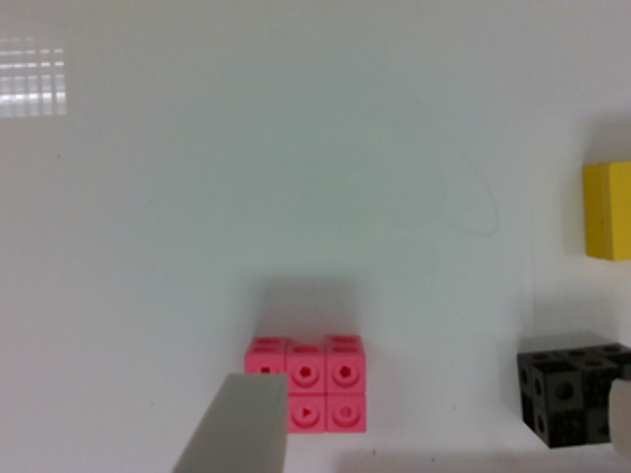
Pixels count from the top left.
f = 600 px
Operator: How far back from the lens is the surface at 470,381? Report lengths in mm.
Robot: around 331 millimetres
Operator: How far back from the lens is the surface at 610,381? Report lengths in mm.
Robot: around 293 millimetres
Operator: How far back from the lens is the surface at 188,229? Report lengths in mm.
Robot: around 326 millimetres
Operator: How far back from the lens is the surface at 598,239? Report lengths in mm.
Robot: around 315 millimetres
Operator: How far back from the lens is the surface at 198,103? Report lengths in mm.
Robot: around 323 millimetres
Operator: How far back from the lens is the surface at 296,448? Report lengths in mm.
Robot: around 332 millimetres
